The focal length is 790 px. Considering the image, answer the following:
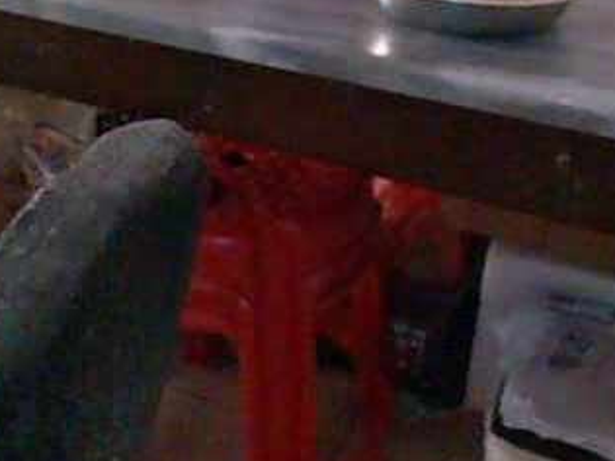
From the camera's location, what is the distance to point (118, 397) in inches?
3.04

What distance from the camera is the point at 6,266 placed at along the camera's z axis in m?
0.069

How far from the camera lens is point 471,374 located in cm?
111.7

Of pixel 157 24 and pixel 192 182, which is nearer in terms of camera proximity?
pixel 192 182

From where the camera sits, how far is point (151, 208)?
0.268 ft

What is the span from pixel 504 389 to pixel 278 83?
52.2 centimetres

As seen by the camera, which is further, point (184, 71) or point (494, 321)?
point (494, 321)

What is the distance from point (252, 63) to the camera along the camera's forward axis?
18.54 inches

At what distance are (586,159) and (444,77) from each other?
0.298ft

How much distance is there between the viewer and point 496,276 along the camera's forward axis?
1.010 m

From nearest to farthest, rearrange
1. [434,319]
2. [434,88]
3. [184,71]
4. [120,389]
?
[120,389] < [434,88] < [184,71] < [434,319]

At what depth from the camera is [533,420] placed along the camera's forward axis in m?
0.830

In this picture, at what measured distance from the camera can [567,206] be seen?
17.88 inches

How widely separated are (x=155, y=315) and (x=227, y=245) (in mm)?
668

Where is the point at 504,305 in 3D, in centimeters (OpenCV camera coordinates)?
(25.0, 9.4, 99.9)

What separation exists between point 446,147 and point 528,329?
525 millimetres

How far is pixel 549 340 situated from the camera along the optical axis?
2.975 feet

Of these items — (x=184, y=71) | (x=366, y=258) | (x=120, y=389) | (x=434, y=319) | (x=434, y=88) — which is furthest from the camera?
(x=434, y=319)

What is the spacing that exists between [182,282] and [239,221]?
2.190ft

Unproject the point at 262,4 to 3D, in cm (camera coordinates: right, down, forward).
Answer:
(-2.9, -14.7, 50.7)

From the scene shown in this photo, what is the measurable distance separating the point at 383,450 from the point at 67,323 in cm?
107.8

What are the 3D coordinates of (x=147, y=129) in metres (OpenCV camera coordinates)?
(-0.018, -0.012, 0.093)

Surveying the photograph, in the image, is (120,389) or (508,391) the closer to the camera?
(120,389)
